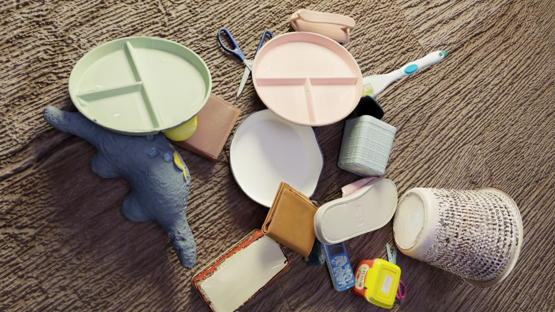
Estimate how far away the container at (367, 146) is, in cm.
87.9
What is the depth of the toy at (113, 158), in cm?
67.5
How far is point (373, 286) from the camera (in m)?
0.81
